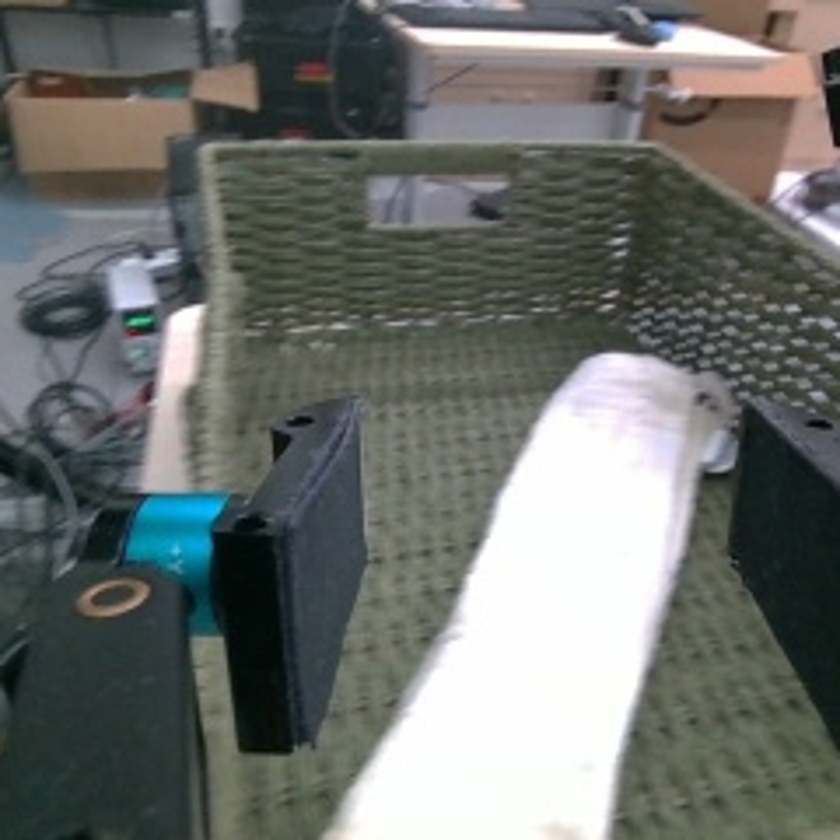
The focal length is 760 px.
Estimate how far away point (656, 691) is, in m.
0.273
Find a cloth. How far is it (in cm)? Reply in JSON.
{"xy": [610, 474], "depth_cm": 33.5}
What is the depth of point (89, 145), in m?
2.214
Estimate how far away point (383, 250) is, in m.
0.441
